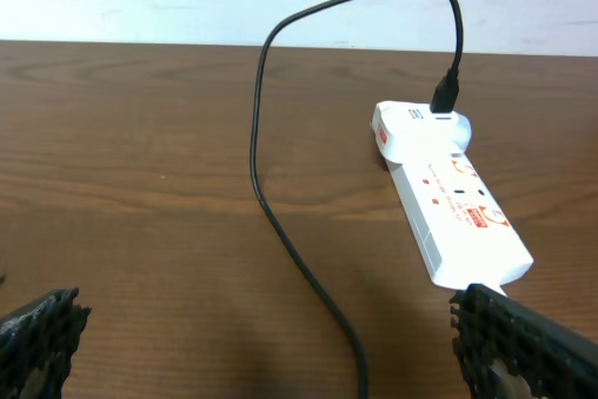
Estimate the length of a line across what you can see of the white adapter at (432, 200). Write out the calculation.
Real size ≈ 5.6 cm
Edges: (406, 213), (479, 178)
Apparent size = sqrt((479 - 406)^2 + (213 - 178)^2) = 81 px
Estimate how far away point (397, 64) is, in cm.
51.1
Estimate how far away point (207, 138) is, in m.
0.378
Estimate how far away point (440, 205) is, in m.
0.265
